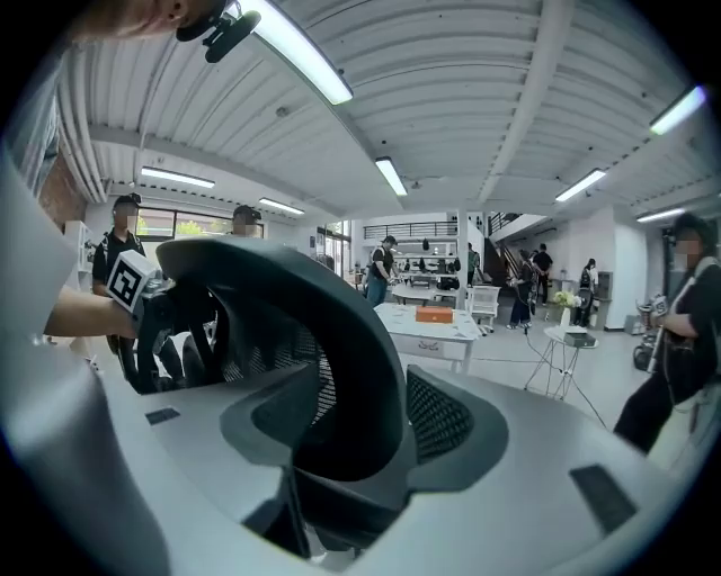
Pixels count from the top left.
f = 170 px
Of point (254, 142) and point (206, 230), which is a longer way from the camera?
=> Point (206, 230)
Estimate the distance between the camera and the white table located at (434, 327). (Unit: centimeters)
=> 100 centimeters
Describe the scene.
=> A wide fisheye view shows a bright indoor workspace with white tables, ceiling strip lights and a corrugated ceiling. Several people stand around the room, many in dark clothes. A large dark curved object with mesh parts fills the middle of the foreground.
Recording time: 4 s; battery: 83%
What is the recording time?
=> 4 s
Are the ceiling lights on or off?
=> The ceiling lights are on.
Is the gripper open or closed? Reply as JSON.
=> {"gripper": "open"}
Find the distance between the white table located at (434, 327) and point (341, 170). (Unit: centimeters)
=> 298 centimeters
